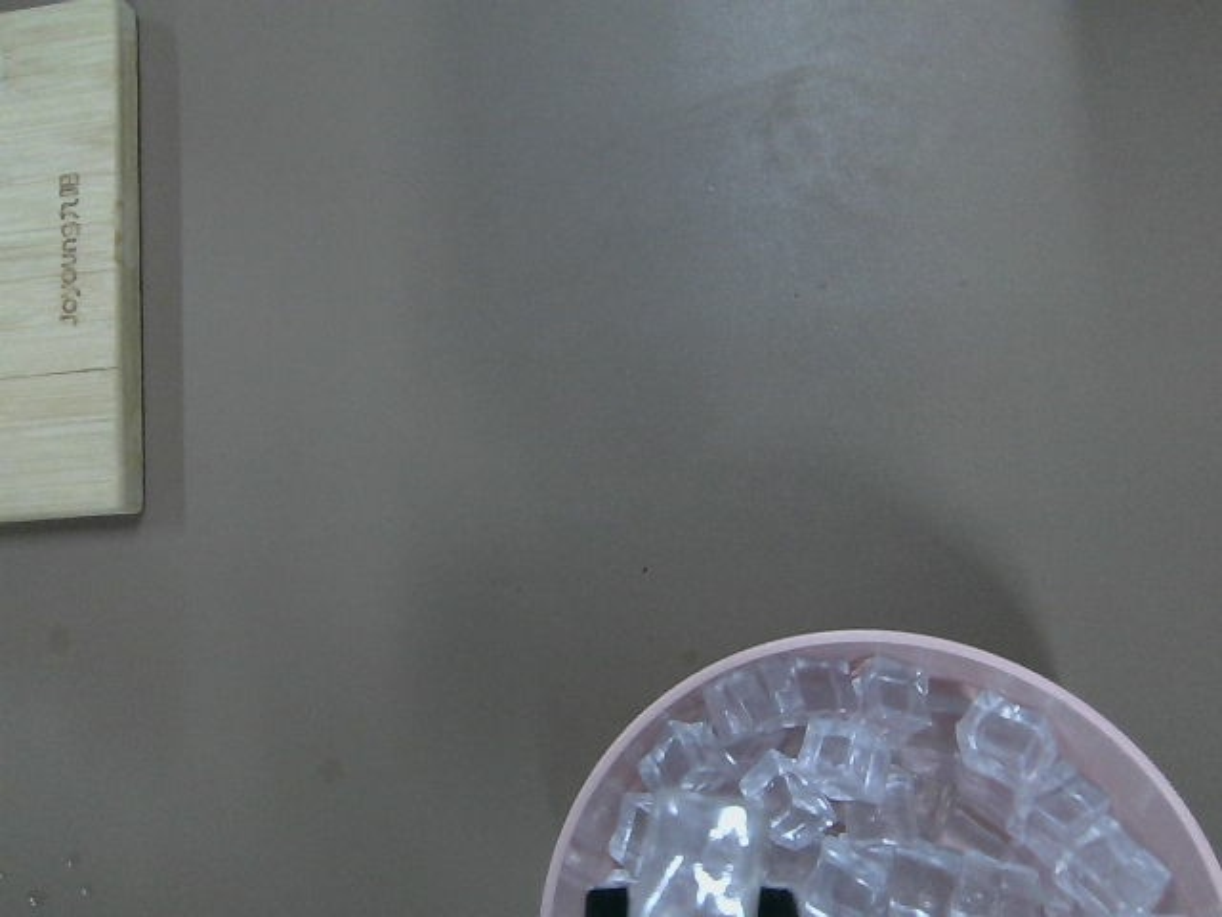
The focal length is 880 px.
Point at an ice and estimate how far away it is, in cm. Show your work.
Pixel: (701, 868)
Opposite edges: (642, 853), (760, 853)
Size in pixels = 760 - 642 = 118 px
True size ~ 2.3 cm
Depth = focal length * true size / size in pixels = 880 * 2.3 / 118 = 17.2 cm
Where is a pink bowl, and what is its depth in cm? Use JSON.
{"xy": [1148, 807], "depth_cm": 25.8}
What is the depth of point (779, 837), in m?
0.305
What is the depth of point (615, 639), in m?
0.370
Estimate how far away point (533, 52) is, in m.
0.393
